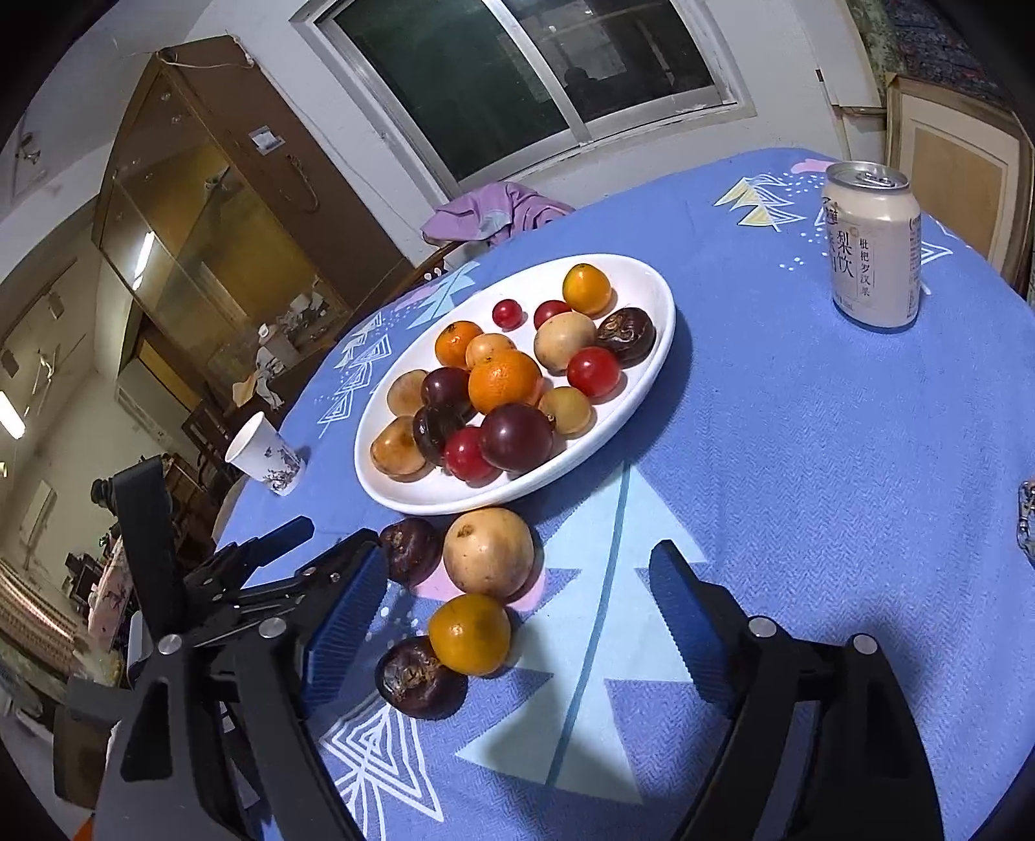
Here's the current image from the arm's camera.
- What's the grasp width for the cherry tomato seen at (594, 372)?
- roughly 2.9 centimetres
- How far is the cherry tomato seen at (594, 372) located from the pale round fruit seen at (486, 553)?
- Around 11.5 centimetres.
- Distance of the orange fruit seen at (512, 378) from the lens?
- It's roughly 23.7 centimetres from the lens.
